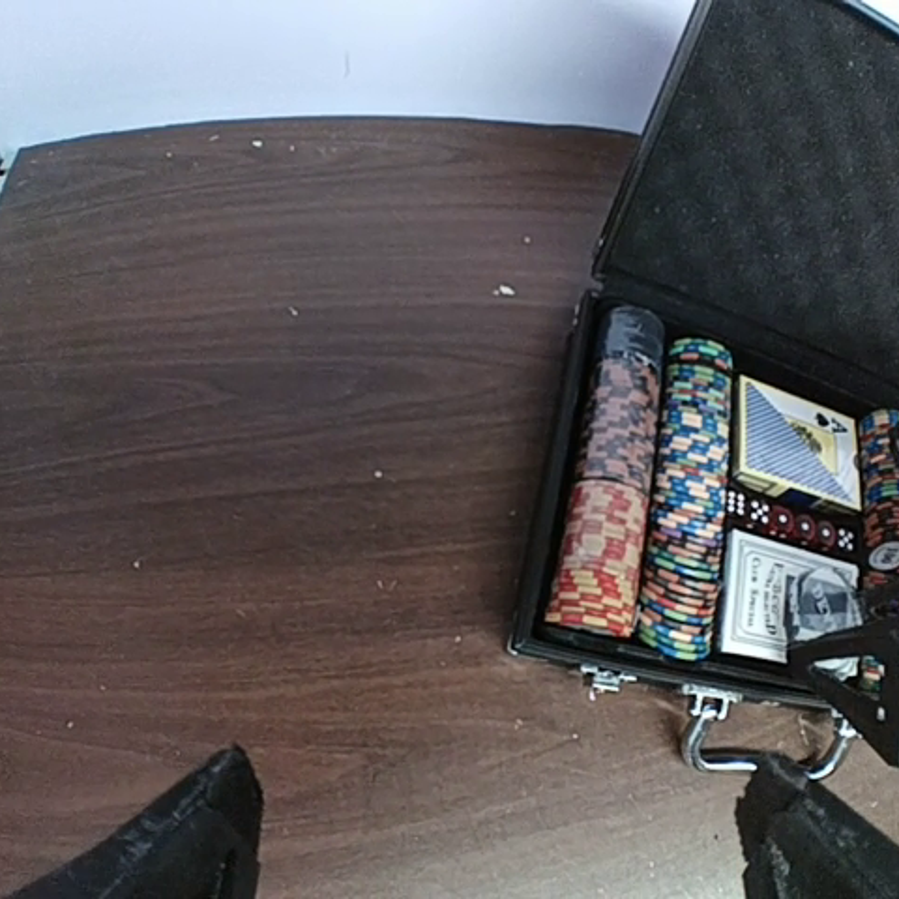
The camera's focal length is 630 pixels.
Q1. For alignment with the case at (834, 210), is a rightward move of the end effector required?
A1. yes

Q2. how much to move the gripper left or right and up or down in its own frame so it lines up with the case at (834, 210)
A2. Move the gripper 18.8cm to the right and 9.5cm up.

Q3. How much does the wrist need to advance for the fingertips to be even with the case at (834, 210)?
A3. 27.2cm ahead.

